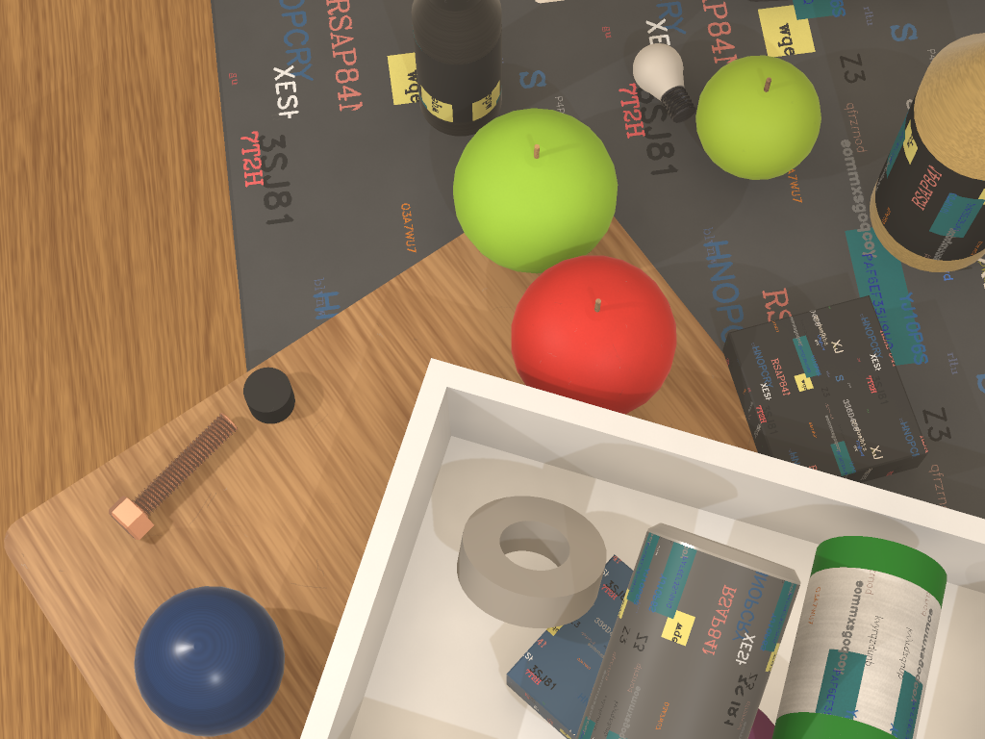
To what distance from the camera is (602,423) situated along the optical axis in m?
0.79

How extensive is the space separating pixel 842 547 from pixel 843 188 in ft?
0.76

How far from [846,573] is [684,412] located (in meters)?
0.15

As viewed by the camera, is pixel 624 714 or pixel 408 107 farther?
pixel 408 107

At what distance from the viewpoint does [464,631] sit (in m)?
0.83

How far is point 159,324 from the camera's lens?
5.064ft

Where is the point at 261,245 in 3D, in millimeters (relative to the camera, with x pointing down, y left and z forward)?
(-63, 118, 903)

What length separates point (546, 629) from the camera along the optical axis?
80.4cm

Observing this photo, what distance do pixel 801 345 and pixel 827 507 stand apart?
9.7 centimetres

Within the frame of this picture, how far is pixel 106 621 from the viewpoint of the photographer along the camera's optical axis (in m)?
0.84

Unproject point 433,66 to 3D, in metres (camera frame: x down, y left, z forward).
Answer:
(-0.147, 0.029, 0.862)

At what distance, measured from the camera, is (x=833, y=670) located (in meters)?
0.73

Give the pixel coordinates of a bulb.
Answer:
(664, 79)

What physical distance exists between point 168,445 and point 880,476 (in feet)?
1.13

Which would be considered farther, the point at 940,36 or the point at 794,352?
the point at 940,36

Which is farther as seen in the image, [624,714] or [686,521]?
[686,521]

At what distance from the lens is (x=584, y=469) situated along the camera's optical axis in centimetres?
84.8

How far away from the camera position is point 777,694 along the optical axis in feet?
2.69
